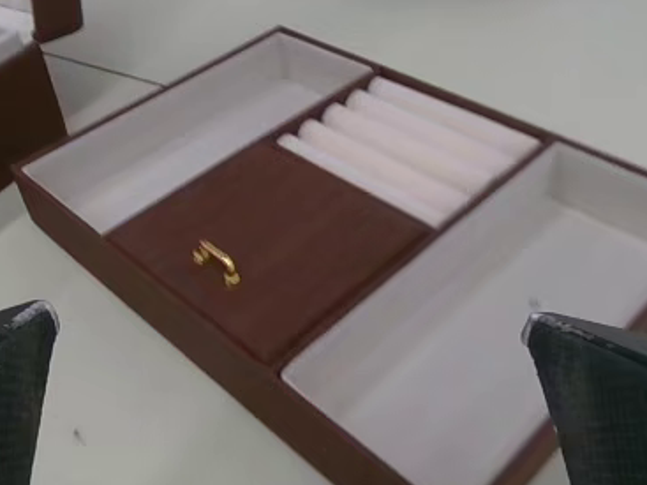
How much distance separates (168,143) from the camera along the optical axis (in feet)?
0.997

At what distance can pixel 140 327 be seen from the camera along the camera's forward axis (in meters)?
0.238

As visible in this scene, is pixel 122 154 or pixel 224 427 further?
pixel 122 154

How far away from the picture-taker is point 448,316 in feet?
0.781

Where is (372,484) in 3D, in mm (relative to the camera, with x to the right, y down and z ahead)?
(12, 63, 176)

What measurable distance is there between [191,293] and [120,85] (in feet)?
0.632

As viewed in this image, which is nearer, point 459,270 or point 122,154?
point 459,270

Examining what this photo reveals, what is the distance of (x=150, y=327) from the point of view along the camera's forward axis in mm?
238

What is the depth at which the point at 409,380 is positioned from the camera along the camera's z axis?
0.717 feet

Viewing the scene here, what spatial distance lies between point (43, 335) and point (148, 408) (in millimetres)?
130

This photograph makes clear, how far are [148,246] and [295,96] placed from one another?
0.133 meters

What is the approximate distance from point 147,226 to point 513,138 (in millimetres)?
142

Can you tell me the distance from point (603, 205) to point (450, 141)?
6.0 cm

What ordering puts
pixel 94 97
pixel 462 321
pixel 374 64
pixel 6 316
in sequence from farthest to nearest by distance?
pixel 94 97
pixel 374 64
pixel 462 321
pixel 6 316

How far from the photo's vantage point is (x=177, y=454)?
0.201 metres

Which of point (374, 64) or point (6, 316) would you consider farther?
point (374, 64)

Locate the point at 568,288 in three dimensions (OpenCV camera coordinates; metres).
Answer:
(0.084, 0.016, 0.247)

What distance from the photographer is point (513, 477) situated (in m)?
0.172

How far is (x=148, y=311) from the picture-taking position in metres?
0.233

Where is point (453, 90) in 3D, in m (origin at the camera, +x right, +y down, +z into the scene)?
(0.063, -0.074, 0.351)

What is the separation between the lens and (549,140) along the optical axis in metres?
0.268

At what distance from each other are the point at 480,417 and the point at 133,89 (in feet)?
0.817

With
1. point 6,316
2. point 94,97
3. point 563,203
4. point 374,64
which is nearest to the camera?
point 6,316
